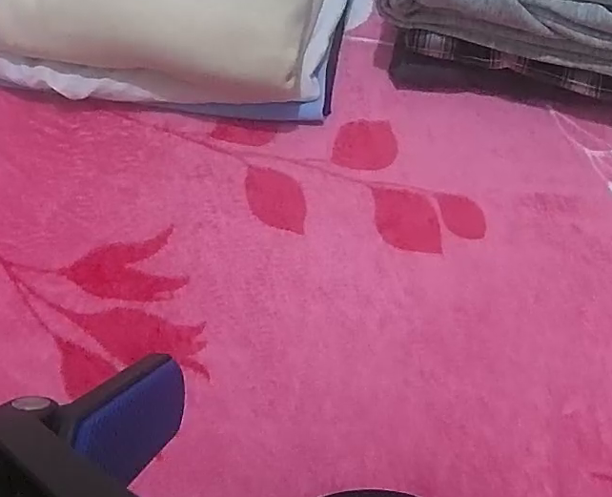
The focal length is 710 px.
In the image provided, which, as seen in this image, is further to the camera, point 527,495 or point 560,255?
point 560,255

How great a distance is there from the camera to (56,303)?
1.276 ft

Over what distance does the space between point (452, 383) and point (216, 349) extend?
4.94 inches

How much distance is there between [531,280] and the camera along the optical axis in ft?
1.307

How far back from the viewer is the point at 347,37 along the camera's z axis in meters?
0.517

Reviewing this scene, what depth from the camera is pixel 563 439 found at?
1.124 feet

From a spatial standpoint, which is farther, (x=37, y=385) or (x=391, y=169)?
(x=391, y=169)

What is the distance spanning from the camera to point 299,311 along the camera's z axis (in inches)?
15.39

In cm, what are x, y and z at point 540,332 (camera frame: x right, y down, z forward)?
(12.9, 4.8, 37.9)

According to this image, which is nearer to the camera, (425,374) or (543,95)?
(425,374)

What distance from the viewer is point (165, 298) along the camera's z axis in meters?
0.395

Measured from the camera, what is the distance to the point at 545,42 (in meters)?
0.419

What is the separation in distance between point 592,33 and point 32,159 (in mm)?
366

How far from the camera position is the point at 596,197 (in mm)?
430

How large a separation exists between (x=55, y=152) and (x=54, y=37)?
0.076 meters

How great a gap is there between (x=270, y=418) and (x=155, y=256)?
118 mm

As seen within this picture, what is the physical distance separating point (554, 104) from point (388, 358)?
0.759ft

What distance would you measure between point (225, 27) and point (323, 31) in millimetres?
71

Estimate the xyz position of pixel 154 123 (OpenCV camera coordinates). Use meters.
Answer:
(-0.102, -0.082, 0.467)

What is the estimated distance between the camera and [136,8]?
45.2cm

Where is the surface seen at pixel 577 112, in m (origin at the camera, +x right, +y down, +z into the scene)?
(0.190, -0.096, 0.473)
